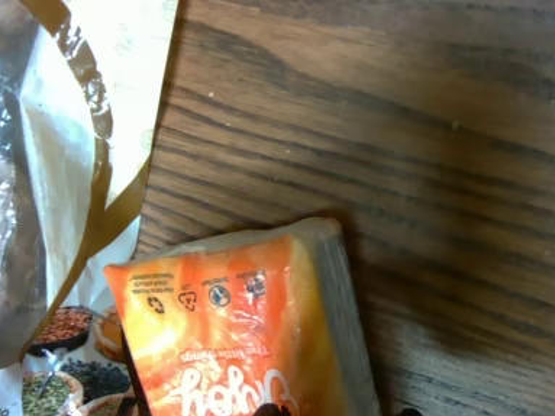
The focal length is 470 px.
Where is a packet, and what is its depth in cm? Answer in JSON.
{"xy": [236, 306], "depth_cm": 9.8}
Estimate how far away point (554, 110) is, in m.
0.093
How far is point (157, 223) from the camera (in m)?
0.127
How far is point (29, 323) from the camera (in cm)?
11.5
